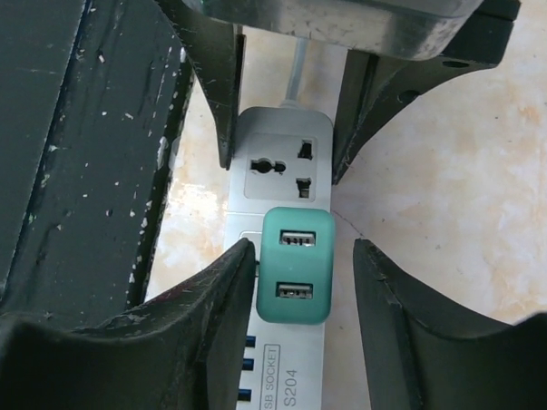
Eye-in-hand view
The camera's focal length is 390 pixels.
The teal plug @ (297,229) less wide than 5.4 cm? yes
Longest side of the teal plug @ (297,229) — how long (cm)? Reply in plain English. Measured end to end, the teal plug @ (297,229) is approximately 3.9 cm.
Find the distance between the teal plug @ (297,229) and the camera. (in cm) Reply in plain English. From the lens, the teal plug @ (297,229) is about 13.4 cm away.
